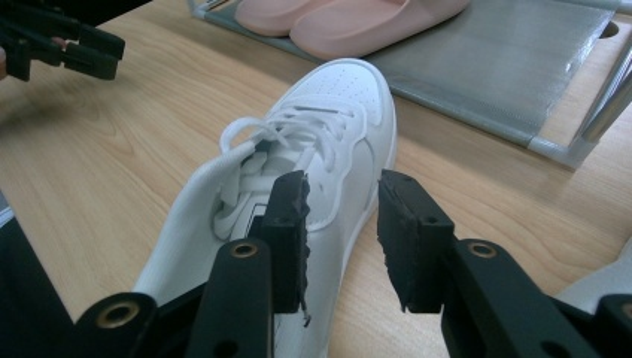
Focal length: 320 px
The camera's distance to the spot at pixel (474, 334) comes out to 0.063 m.
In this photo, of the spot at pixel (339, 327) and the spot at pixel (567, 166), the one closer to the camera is the spot at pixel (339, 327).
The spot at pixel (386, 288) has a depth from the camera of 0.197 m.
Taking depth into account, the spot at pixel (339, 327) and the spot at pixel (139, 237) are 0.159 m apart.
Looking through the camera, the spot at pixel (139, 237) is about 0.239 m away.
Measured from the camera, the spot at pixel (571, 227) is 0.209 m away.
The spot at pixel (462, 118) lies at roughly 0.273 m from the camera.
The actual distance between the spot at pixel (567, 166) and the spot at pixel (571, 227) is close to 0.054 m.
